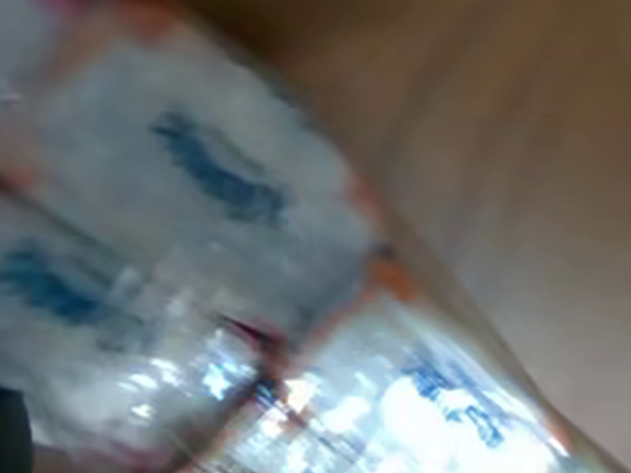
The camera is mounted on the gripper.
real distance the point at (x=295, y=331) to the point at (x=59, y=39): 5.5cm
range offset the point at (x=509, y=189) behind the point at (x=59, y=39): 8.1cm
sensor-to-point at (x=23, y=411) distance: 10.0cm
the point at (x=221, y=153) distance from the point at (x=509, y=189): 9.8cm
